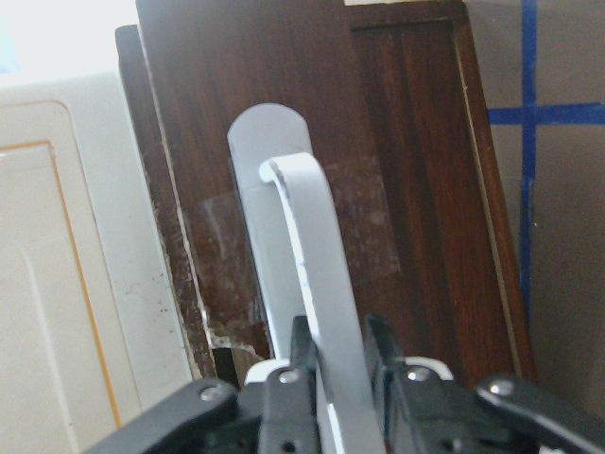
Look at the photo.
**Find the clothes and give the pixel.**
I can't see the clothes here.

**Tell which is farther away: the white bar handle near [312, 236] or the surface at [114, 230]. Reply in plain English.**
The surface at [114, 230] is the farther one.

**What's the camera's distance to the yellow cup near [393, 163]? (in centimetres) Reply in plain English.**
I don't see the yellow cup anywhere in the frame.

